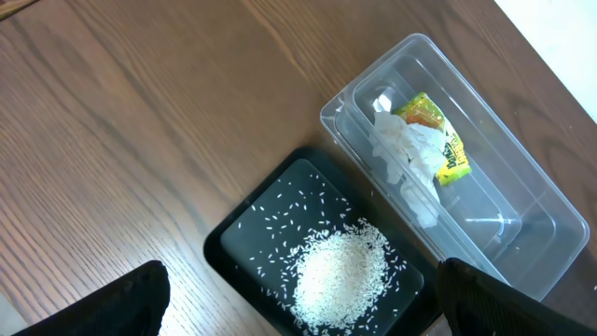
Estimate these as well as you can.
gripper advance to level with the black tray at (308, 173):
0.297 meters
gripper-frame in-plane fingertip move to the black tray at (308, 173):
right: 0.011 meters; down: 0.115 meters
